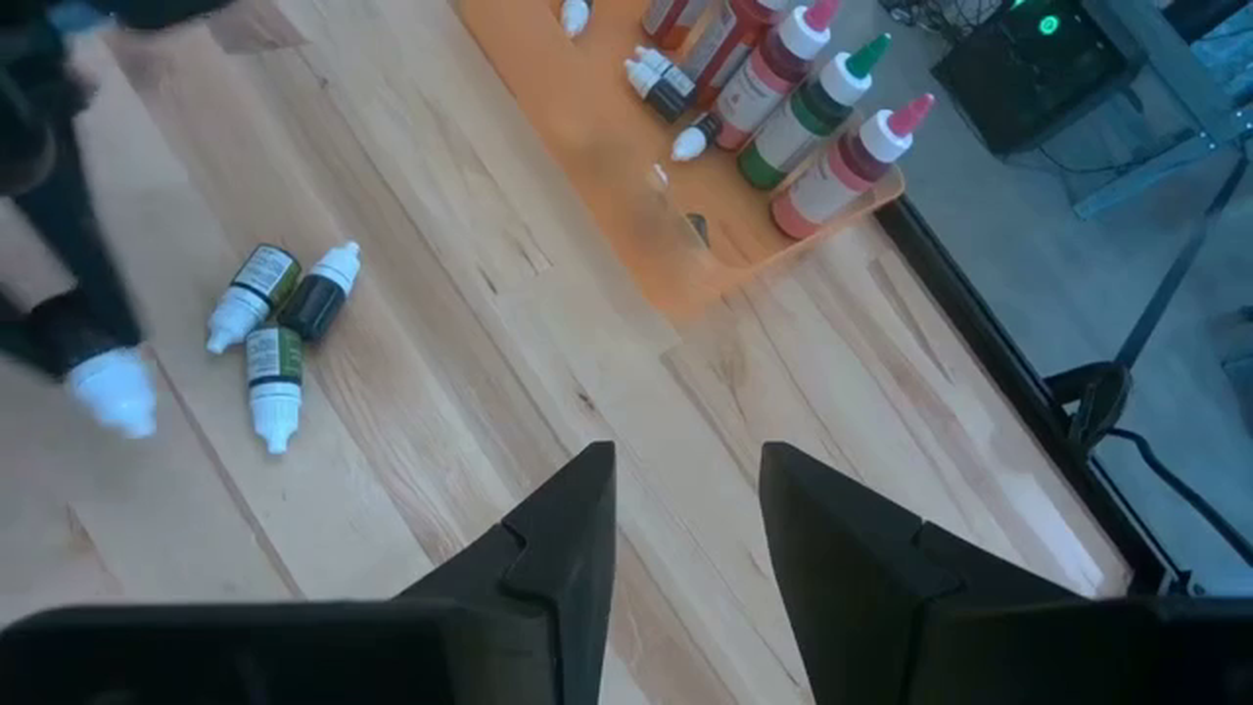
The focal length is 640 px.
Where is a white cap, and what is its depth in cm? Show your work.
Pixel: (106, 382)
Endpoints: (98, 355), (127, 438)
Span in pixels = √((127 - 98)² + (438 - 355)²) = 88 px
True span ≈ 2.6 cm
Depth = focal length · true span / span in pixels = 640 · 2.6 / 88 = 18.9 cm
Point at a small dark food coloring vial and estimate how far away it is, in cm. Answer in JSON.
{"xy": [310, 310], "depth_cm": 25.8}
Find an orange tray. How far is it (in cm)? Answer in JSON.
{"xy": [602, 130], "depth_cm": 32.1}
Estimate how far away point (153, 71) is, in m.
0.286
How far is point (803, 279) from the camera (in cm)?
42.5
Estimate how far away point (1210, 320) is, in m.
2.758
